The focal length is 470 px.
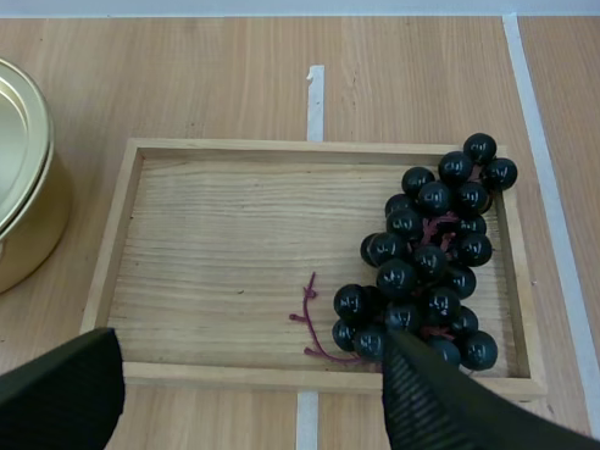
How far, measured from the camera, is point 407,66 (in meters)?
0.378

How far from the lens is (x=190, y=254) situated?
307 mm

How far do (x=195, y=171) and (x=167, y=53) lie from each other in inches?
5.12

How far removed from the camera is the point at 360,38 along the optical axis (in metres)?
0.394

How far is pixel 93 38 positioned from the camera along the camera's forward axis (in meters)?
0.409

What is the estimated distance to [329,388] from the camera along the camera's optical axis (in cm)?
25.8

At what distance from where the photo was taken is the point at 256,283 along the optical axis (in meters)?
0.297

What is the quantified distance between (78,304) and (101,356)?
0.222 metres

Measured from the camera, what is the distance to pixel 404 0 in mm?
393

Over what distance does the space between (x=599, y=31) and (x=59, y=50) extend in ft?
1.498

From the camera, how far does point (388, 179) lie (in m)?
0.324

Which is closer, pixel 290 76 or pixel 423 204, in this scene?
pixel 423 204

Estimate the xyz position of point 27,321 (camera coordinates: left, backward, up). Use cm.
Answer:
(17.3, -30.2, -6.1)

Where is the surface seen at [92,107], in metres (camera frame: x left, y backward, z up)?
(0.165, -0.375, 0.093)

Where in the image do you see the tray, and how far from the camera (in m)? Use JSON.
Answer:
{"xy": [217, 261], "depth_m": 0.304}

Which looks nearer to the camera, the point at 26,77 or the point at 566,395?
the point at 566,395

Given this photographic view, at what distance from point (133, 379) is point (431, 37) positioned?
1.124 ft

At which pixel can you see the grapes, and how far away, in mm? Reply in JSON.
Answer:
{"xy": [431, 255], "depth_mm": 247}

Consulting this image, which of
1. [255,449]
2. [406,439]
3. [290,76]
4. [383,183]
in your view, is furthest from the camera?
[290,76]
